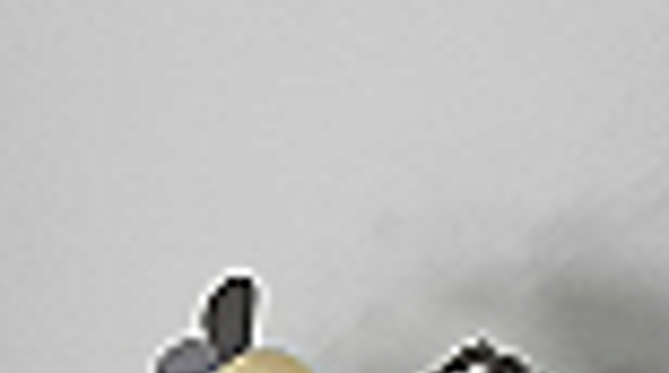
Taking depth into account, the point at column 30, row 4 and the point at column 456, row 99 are twenty-five centimetres apart.
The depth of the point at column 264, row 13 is thirty-eight centimetres.
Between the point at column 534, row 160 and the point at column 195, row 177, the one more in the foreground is the point at column 534, row 160.
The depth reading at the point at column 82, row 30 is forty-three centimetres.
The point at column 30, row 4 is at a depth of forty-four centimetres.
